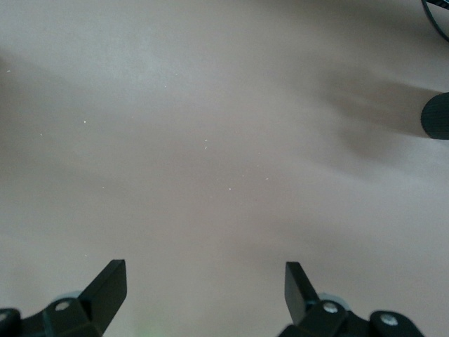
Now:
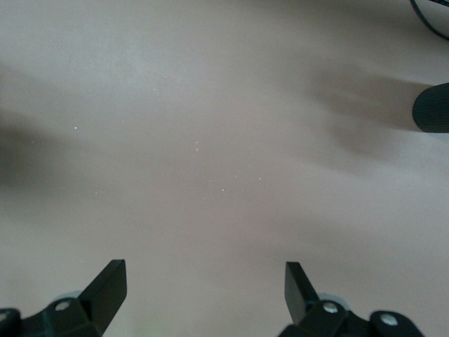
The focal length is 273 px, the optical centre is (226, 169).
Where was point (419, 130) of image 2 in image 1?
[427, 136]
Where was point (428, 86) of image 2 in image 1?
[438, 93]
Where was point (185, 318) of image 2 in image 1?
[187, 315]
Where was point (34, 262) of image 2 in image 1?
[38, 254]
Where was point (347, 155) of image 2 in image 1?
[354, 159]
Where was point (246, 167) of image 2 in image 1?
[254, 167]
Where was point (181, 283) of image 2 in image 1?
[184, 281]
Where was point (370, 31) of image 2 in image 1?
[382, 36]
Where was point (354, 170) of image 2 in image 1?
[361, 174]
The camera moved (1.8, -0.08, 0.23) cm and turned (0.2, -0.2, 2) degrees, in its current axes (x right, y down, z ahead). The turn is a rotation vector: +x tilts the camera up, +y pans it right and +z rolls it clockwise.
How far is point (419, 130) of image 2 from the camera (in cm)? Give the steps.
Same point in image 1: (427, 136)
Lens distortion: small
Corrected for the turn = (427, 136) rotated by (-0.2, 0.2, -2) degrees = (427, 130)
Disparity in x = 427 − 419 = 8 px, too small to triangulate
Depth ≈ 56.7 cm
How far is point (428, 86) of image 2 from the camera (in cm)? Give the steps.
Same point in image 1: (438, 93)
Lens distortion: small
Corrected for the turn = (438, 93) rotated by (-0.2, 0.2, -2) degrees = (437, 86)
Disparity in x = 437 − 428 = 9 px, too small to triangulate
Depth ≈ 55.4 cm
